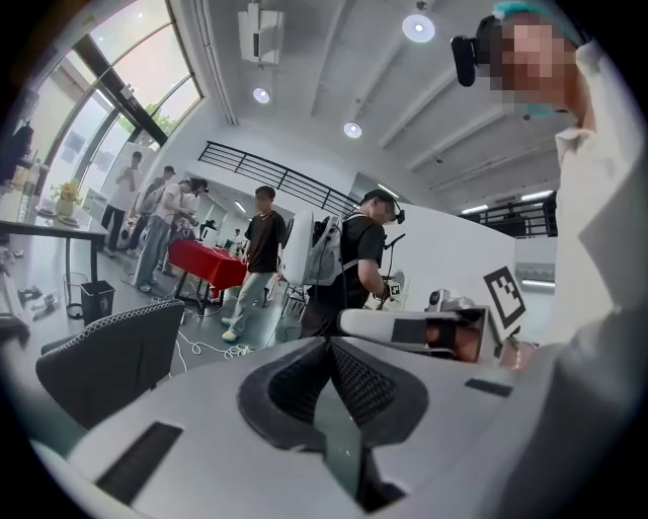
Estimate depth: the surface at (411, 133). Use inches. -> Looks like 154.5 inches.
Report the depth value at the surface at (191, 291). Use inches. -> I'd say 72.5 inches.
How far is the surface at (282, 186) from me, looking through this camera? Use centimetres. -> I'd say 449.6 centimetres.
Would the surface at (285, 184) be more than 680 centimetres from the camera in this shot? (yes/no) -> no
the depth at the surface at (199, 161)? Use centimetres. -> Depth: 365.4 centimetres.
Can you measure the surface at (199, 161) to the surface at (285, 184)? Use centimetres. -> About 309.5 centimetres.
